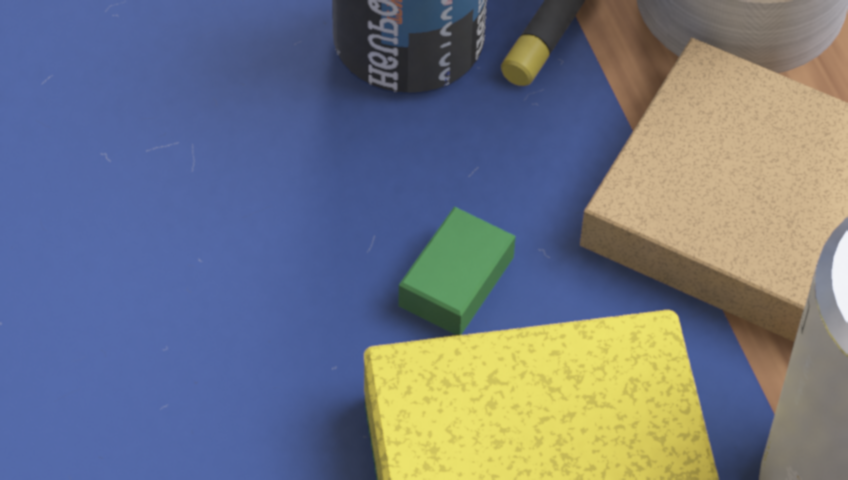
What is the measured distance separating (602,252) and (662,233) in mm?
26

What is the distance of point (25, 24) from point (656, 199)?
23.4cm

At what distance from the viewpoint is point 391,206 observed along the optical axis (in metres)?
0.794

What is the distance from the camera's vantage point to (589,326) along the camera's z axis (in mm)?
731

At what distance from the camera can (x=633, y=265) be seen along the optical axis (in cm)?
77.8

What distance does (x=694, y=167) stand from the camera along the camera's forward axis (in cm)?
77.8

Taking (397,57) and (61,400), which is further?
(397,57)

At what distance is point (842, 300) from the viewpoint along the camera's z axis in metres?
0.630

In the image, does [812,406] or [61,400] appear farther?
[61,400]

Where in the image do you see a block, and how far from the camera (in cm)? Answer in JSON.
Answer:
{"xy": [456, 271], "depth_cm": 76.2}

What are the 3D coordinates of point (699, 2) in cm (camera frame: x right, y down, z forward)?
(9.3, -8.1, 80.3)

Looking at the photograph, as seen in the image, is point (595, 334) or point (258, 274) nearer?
point (595, 334)

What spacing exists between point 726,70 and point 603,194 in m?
0.068

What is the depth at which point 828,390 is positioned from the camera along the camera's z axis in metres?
0.644

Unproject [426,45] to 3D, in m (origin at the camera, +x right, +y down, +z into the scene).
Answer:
(0.001, -0.065, 0.794)

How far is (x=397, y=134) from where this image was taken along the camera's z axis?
81.1cm

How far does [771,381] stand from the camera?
29.82 inches

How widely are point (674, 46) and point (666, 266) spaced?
98 millimetres
